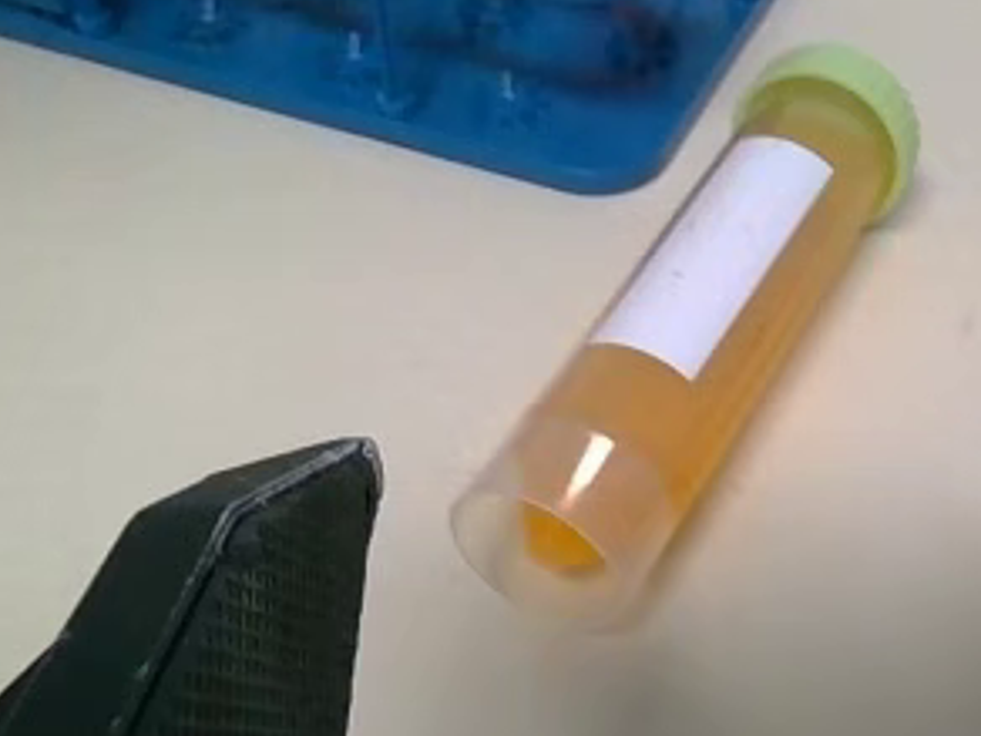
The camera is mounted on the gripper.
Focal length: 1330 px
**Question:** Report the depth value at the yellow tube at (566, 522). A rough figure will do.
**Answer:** 18 centimetres

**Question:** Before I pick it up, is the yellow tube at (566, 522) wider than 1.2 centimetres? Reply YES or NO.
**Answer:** YES

